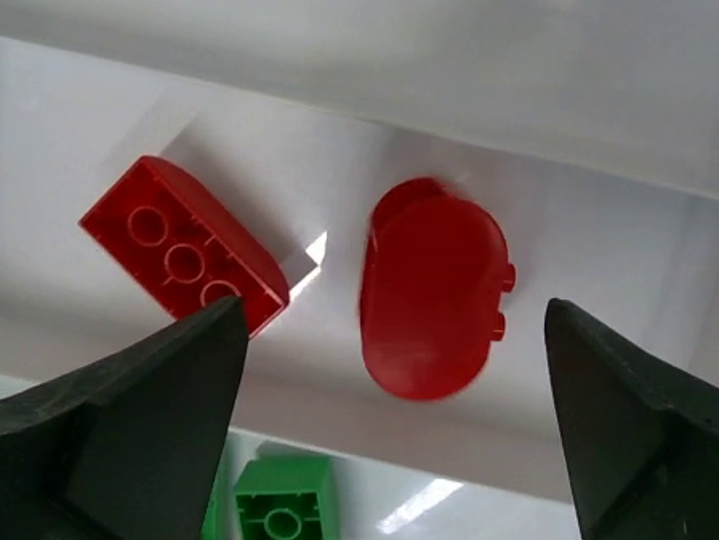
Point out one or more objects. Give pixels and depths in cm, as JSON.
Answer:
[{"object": "red studded brick", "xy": [183, 244], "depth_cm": 19.8}]

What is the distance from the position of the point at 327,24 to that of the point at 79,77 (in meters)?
0.085

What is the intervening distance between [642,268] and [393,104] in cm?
9.9

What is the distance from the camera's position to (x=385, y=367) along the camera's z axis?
0.189 metres

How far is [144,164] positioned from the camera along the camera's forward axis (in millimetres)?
193

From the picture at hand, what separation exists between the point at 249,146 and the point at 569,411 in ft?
0.443

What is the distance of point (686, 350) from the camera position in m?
0.208

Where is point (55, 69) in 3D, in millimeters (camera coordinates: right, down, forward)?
(-100, -66, 213)

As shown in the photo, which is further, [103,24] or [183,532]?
[103,24]

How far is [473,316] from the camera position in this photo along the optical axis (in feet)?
0.597

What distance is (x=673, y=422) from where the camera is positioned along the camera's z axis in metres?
0.076

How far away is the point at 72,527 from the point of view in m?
0.083

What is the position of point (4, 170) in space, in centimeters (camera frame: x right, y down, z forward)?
(-12.2, -3.5, 22.6)

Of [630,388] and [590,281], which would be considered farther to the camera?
[590,281]

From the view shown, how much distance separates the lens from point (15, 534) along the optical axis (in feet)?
0.236

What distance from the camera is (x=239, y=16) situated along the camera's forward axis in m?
0.199

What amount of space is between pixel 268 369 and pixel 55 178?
3.89 inches

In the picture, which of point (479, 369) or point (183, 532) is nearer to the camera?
point (183, 532)
